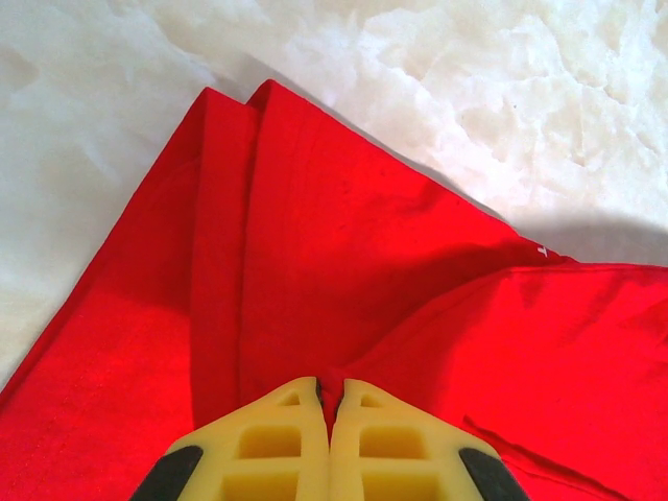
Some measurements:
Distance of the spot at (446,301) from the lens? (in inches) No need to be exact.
Approx. 7 inches.
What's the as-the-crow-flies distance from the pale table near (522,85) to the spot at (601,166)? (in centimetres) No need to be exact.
Approx. 7 centimetres.
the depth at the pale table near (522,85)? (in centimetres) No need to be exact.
Approx. 20 centimetres.
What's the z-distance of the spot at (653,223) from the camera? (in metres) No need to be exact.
Approx. 0.24 metres.
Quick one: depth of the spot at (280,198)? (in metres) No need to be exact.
Approx. 0.15 metres.
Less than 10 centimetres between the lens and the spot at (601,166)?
No.
